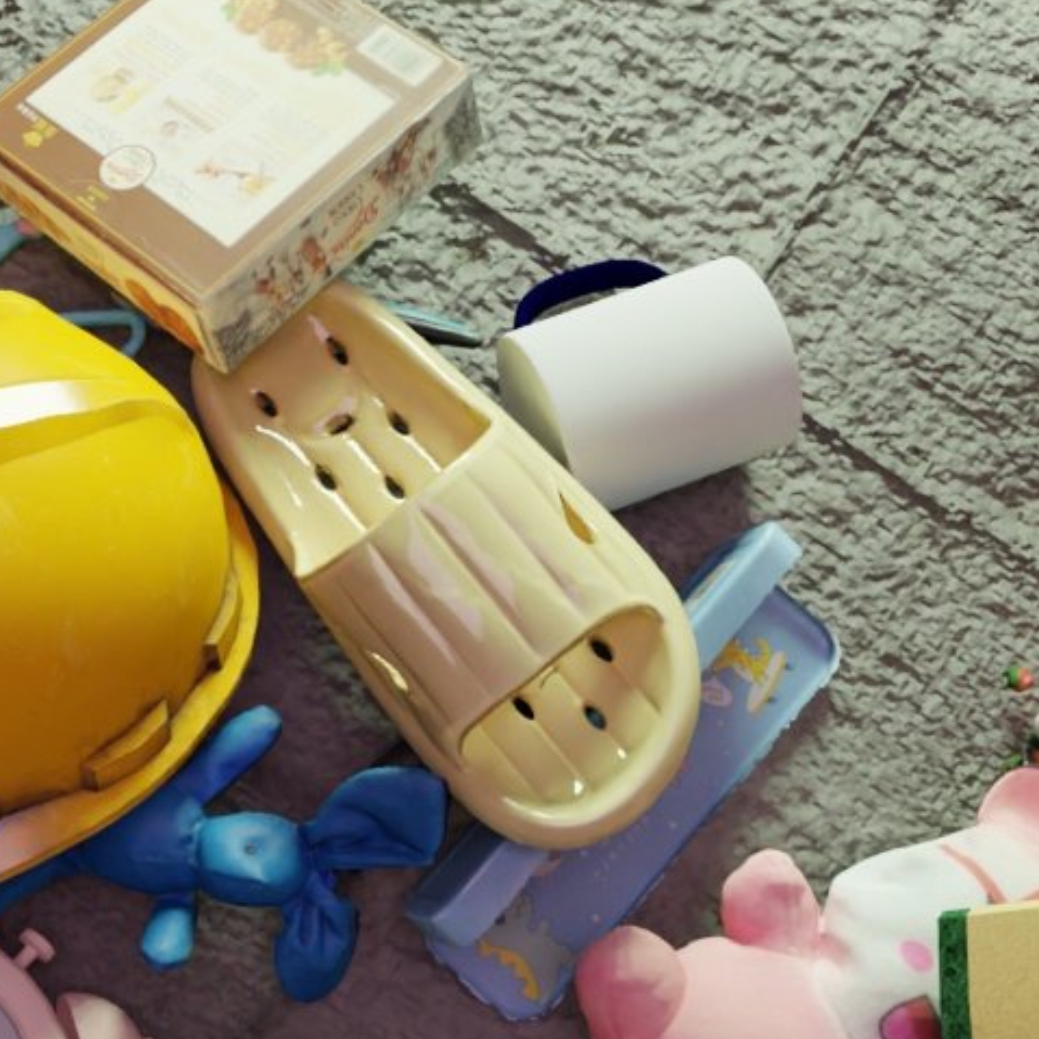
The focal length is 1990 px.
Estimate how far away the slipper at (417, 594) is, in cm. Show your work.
Edge pixels: (283, 325), (647, 807)
Real span across the view ~ 21.9 cm
Span in the image = sqrt((647 - 283)**2 + (807 - 325)**2) = 604 px
Depth = focal length * real span / span in the image = 1990 * 21.9 / 604 = 72.2 cm
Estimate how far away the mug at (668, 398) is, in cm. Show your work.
Edge pixels: (505, 410), (796, 352)
Real span across the view ~ 11.8 cm
Span in the image = sqrt((796 - 505)**2 + (410 - 352)**2) = 297 px
Depth = focal length * real span / span in the image = 1990 * 11.8 / 297 = 79.1 cm
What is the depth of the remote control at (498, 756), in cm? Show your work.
Edge pixels: (363, 673), (639, 673)
Real span across the view ~ 10.6 cm
Span in the image = 639 - 363 = 276 px
Depth = focal length * real span / span in the image = 1990 * 10.6 / 276 = 76.4 cm
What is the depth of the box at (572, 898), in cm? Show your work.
Edge pixels: (801, 551), (434, 959)
Real span across the view ~ 21.3 cm
Span in the image = sqrt((801 - 434)**2 + (959 - 551)**2) = 549 px
Depth = focal length * real span / span in the image = 1990 * 21.3 / 549 = 77.2 cm
